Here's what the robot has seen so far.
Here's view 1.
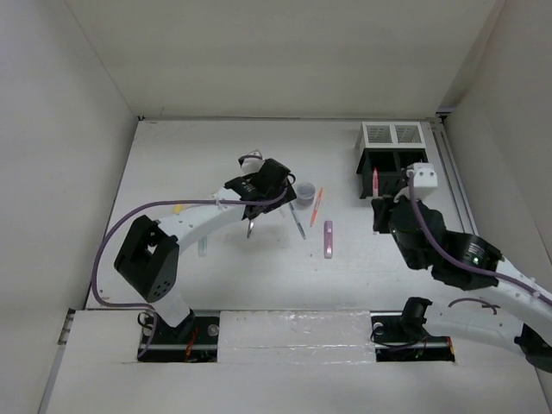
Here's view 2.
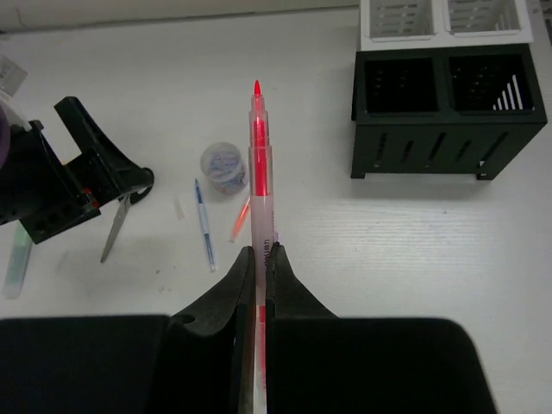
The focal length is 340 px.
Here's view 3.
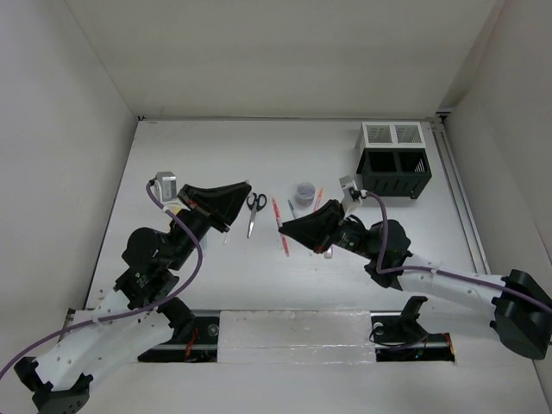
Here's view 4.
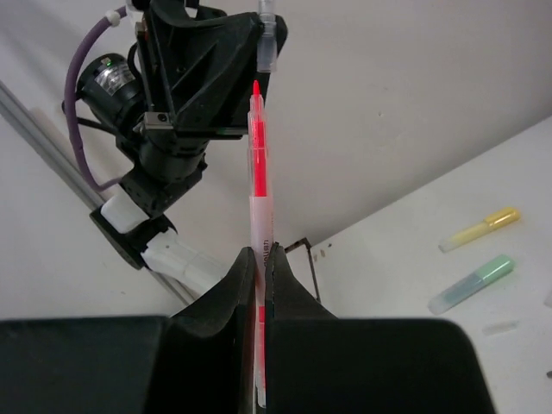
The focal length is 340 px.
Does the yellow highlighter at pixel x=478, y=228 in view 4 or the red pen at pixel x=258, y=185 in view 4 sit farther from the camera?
The yellow highlighter, I'd say.
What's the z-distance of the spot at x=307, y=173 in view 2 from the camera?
I'd say 49.8 centimeters.
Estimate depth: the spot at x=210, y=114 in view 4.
The camera is 21.3 centimeters from the spot at x=210, y=114 in view 4.
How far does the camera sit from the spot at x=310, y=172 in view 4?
74.7 centimeters.
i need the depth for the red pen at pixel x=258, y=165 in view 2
Around 14.0 centimeters.
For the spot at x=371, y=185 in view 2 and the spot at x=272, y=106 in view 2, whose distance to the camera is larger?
I'd go with the spot at x=272, y=106 in view 2.
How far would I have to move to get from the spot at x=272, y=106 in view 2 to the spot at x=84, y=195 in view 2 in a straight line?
Roughly 33.2 centimeters in a straight line.
